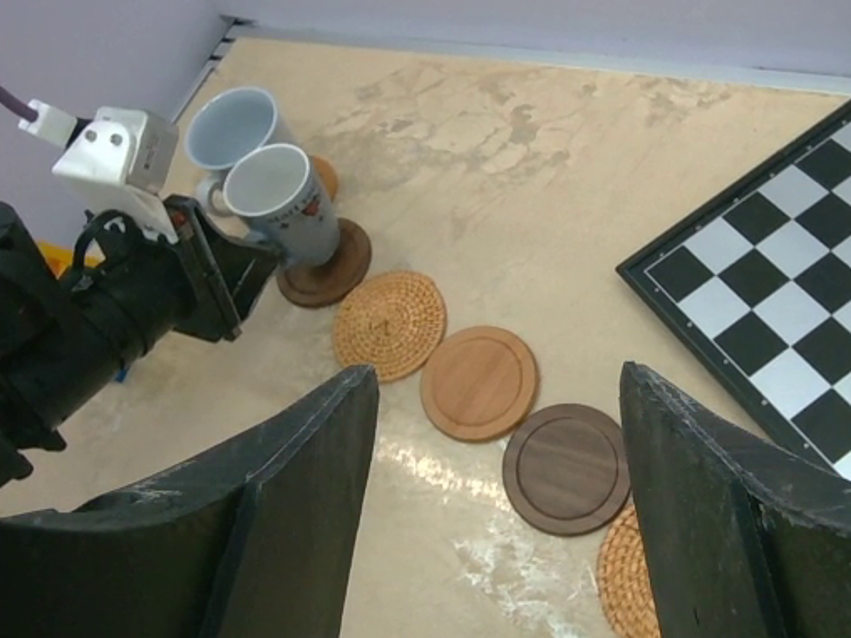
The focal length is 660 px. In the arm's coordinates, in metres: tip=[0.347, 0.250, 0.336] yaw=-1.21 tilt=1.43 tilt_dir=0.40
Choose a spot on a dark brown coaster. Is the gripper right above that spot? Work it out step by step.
Dark brown coaster: at (563, 464)
Spot straight below the gripper: (629, 584)
Error right in the picture ≈ -0.037 m
Error up in the picture ≈ 0.076 m
Picture right, in the arm's axes = (cos(yaw), sin(yaw)) = (cos(-1.21), sin(-1.21)) = (0.353, -0.936)
Picture up, in the arm's axes = (-sin(yaw), cos(yaw)) = (0.936, 0.353)
Move = error right · picture right + error up · picture up = -0.037 · (0.353, -0.936) + 0.076 · (0.936, 0.353) = (0.058, 0.061) m
Goal = tip + move = (0.347, 0.250) + (0.058, 0.061) = (0.405, 0.311) m
Distance to move = √(0.058² + 0.061²) = 0.084 m
Lined up (within 0.02 m)? 0.084 ≥ 0.02, so no
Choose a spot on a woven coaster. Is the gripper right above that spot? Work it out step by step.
Woven coaster: at (392, 319)
Spot straight below the gripper: (629, 584)
Error right in the picture ≈ -0.168 m
Error up in the picture ≈ 0.202 m
Picture right, in the arm's axes = (cos(yaw), sin(yaw)) = (cos(-1.21), sin(-1.21)) = (0.353, -0.936)
Picture up, in the arm's axes = (-sin(yaw), cos(yaw)) = (0.936, 0.353)
Move = error right · picture right + error up · picture up = -0.168 · (0.353, -0.936) + 0.202 · (0.936, 0.353) = (0.130, 0.229) m
Goal = tip + move = (0.347, 0.250) + (0.130, 0.229) = (0.477, 0.479) m
Distance to move = √(0.130² + 0.229²) = 0.263 m
Lined up (within 0.02 m)? 0.263 ≥ 0.02, so no
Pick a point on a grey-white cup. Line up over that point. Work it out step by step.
Grey-white cup: at (273, 190)
Spot straight below the gripper: (629, 584)
Error right in the picture ≈ -0.238 m
Error up in the picture ≈ 0.279 m
Picture right, in the arm's axes = (cos(yaw), sin(yaw)) = (cos(-1.21), sin(-1.21)) = (0.353, -0.936)
Picture up, in the arm's axes = (-sin(yaw), cos(yaw)) = (0.936, 0.353)
Move = error right · picture right + error up · picture up = -0.238 · (0.353, -0.936) + 0.279 · (0.936, 0.353) = (0.177, 0.321) m
Goal = tip + move = (0.347, 0.250) + (0.177, 0.321) = (0.524, 0.571) m
Distance to move = √(0.177² + 0.321²) = 0.367 m
Lined up before moving (within 0.02 m)? 0.367 ≥ 0.02, so no
